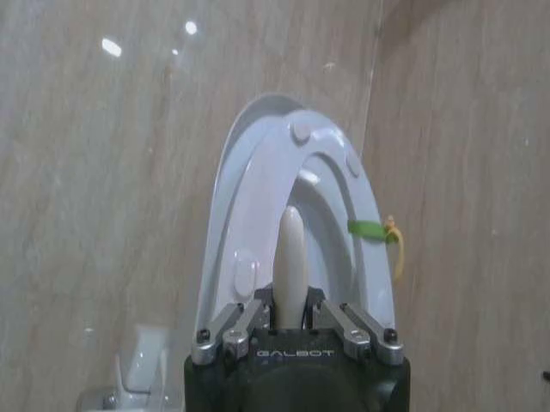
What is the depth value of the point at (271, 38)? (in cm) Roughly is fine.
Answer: About 77 cm from the camera.
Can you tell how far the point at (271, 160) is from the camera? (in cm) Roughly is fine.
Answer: Its depth is about 41 cm.
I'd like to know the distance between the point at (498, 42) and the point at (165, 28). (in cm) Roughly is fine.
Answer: It's about 82 cm.
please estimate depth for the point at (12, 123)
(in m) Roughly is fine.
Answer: It's roughly 0.53 m from the lens.
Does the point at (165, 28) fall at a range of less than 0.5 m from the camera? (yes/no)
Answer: No
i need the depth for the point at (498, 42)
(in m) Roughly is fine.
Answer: I'd estimate 0.70 m.
